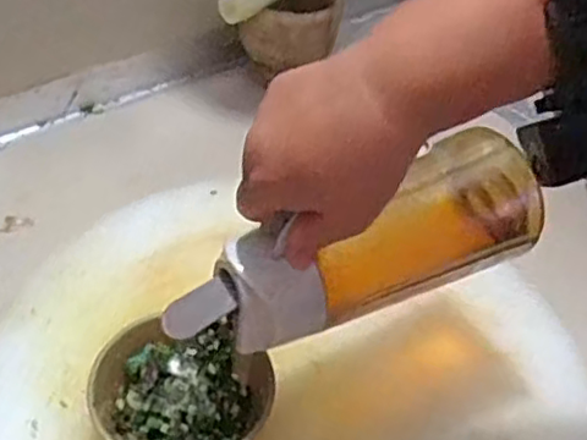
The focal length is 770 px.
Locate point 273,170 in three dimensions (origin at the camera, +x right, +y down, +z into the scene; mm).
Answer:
(-9, -23, 347)

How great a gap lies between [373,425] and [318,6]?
17.74 inches

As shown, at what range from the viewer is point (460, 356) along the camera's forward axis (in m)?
0.543

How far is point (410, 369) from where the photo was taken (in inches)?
20.91

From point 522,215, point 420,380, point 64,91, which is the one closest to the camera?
point 522,215

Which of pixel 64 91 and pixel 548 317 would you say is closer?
pixel 548 317

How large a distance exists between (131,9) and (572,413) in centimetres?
54.1

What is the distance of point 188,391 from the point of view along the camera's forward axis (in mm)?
467

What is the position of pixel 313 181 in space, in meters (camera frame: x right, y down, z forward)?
(0.009, -0.017, 0.343)

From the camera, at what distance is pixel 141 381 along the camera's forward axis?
0.481 meters

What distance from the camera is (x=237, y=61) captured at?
854 mm

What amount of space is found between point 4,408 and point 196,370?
4.93 inches

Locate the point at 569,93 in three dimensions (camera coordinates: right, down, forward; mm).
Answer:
(114, -52, 315)

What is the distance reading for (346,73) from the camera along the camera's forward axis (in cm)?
32.5

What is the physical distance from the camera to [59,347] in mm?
522

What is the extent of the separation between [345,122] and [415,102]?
0.102 feet

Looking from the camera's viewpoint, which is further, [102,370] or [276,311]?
[102,370]

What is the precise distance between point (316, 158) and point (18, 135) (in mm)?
491

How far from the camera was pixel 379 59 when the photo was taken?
0.312m

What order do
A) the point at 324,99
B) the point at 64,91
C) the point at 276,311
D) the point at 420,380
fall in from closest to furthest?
the point at 324,99
the point at 276,311
the point at 420,380
the point at 64,91

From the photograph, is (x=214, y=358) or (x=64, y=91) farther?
(x=64, y=91)

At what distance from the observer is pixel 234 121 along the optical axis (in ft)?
2.490

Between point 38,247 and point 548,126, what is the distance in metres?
0.437
